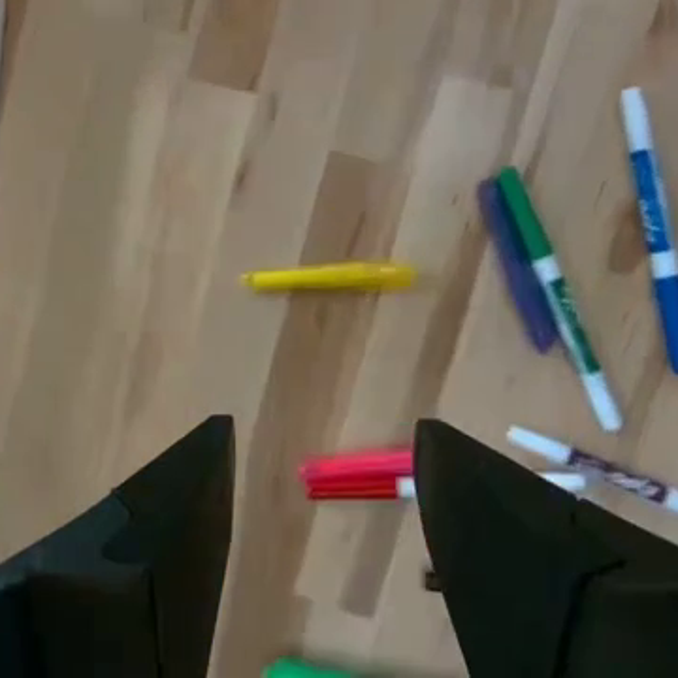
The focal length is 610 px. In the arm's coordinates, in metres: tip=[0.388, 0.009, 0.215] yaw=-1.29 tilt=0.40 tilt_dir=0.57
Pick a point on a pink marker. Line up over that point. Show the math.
Pink marker: at (362, 462)
Going straight down, the gripper lands at: (349, 397)
Error right in the picture: about 0.006 m
Error up in the picture: about -0.033 m
Picture right, in the arm's axes = (cos(yaw), sin(yaw)) = (cos(-1.29), sin(-1.29)) = (0.277, -0.961)
Picture up, in the arm's axes = (-sin(yaw), cos(yaw)) = (0.961, 0.277)
Move = error right * picture right + error up * picture up = 0.006 * (0.277, -0.961) + (-0.033) * (0.961, 0.277) = (-0.030, -0.015) m
New position = tip + move = (0.388, 0.009) + (-0.030, -0.015) = (0.358, -0.006) m
Distance to move = sqrt((-0.030)^2 + (-0.015)^2) = 0.034 m
Lined up already (within 0.02 m)? 0.034 >= 0.02, so no
